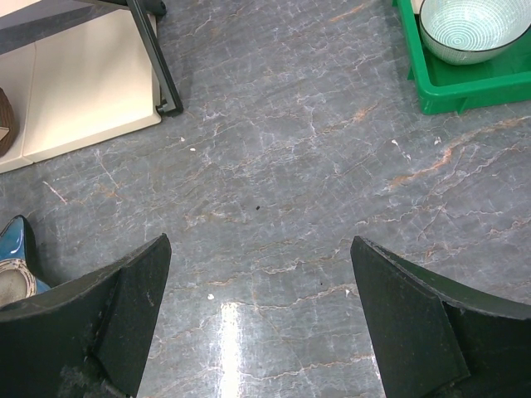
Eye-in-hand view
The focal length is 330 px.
What's the sideways direction that gets the gripper clear of the bowl near (465, 32)?
=> Left
is the robot's hand on the left or right of the tray near (449, 87) in this shot?
=> Left
